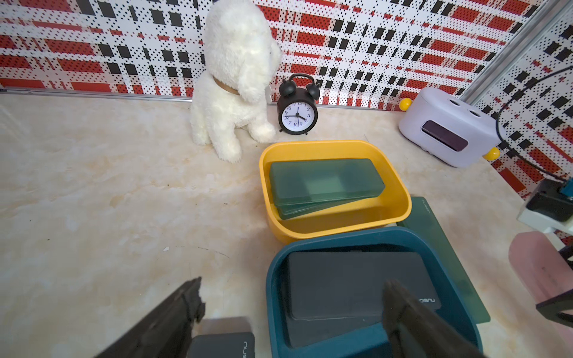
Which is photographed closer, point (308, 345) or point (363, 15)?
point (308, 345)

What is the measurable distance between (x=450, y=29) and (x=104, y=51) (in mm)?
790

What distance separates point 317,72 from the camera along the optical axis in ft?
1.766

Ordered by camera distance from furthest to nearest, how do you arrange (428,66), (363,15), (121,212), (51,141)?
(428,66)
(363,15)
(51,141)
(121,212)

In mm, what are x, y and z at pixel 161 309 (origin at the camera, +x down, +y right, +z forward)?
(46, -48, 74)

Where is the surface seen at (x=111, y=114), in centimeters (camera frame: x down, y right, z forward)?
(-11.4, -34.9, 39.3)

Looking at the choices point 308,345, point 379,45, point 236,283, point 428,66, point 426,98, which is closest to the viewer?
point 308,345

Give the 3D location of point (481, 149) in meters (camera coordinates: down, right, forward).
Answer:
(-0.058, 0.439, 0.460)

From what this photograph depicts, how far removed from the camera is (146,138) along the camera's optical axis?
1.238ft

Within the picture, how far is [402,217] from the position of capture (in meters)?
0.310

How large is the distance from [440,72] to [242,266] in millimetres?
729

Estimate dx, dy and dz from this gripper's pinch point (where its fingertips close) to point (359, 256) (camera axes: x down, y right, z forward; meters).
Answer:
(0.048, 0.092, 0.172)

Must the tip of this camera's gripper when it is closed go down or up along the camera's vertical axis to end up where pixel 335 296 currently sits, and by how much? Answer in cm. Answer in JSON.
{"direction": "down", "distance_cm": 8.0}

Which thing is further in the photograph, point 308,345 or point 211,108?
point 211,108

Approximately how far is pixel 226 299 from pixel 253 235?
0.086 m

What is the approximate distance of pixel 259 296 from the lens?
268mm

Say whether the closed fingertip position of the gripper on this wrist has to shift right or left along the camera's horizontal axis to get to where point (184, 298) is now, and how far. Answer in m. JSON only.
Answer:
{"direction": "left", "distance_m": 0.045}

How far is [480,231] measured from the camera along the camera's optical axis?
406mm

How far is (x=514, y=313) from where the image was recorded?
32.2cm

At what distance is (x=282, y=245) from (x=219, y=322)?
12.2cm

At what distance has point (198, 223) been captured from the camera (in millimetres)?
306

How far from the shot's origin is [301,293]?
0.751ft

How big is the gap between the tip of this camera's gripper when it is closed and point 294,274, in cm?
15.6

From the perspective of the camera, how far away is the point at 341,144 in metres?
0.387

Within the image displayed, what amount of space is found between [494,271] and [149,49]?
2.549 feet

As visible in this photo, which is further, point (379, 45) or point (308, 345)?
point (379, 45)

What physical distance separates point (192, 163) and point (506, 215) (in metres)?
0.673
